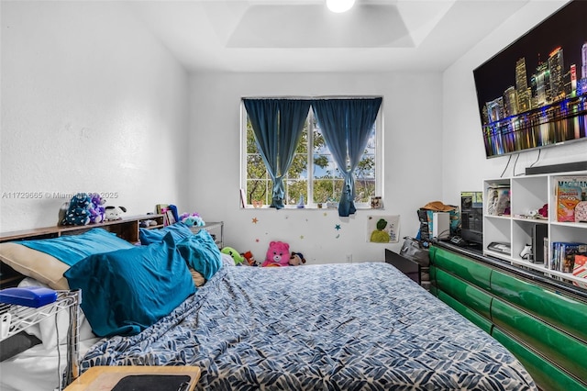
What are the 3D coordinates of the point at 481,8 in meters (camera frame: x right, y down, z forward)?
(1.60, -1.59, 2.49)

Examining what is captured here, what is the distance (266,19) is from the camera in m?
2.86

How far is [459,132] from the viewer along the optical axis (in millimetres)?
3430

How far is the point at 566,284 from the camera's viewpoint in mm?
1688

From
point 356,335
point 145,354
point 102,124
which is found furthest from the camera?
point 102,124

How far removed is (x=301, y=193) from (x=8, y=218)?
9.55 feet

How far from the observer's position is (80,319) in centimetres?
122

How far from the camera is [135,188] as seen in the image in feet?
8.36

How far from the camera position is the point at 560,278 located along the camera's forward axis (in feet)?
6.09

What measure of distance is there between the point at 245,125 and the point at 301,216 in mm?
1428

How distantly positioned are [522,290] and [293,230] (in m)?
2.39

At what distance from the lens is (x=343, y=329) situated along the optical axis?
1.41 meters

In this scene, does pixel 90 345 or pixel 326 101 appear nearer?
pixel 90 345

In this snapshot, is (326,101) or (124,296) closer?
(124,296)

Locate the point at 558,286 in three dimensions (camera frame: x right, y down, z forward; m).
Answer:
(1.54, 0.53, 1.71)

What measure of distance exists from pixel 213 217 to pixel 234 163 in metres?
0.75

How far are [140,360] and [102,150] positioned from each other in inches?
62.6

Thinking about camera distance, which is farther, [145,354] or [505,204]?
[505,204]

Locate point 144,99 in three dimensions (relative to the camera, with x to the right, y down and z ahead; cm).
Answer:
(-137, -88, 268)

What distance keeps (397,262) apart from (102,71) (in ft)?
10.6

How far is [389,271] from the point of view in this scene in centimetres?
239

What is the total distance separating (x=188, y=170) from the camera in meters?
3.81

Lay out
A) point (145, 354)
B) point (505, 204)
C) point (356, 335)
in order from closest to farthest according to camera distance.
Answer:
point (145, 354), point (356, 335), point (505, 204)
